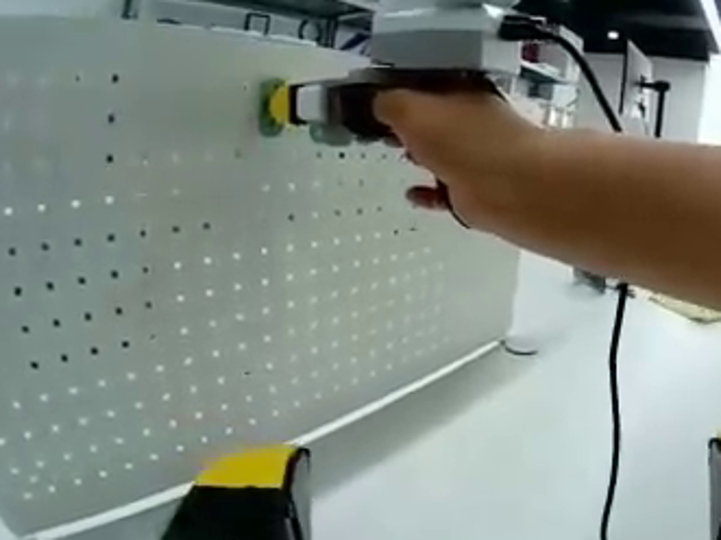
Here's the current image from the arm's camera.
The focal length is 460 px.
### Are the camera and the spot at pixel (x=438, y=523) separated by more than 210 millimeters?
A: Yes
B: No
A

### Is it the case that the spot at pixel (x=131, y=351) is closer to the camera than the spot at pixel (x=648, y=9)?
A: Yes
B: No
A

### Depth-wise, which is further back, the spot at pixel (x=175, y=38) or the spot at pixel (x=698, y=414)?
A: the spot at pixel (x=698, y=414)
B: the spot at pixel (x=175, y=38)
A

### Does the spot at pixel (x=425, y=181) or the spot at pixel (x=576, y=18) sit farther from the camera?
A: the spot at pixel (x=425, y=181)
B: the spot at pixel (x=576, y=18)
B

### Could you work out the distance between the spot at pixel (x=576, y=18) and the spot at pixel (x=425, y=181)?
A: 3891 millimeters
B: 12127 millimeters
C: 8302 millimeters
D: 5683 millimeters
D

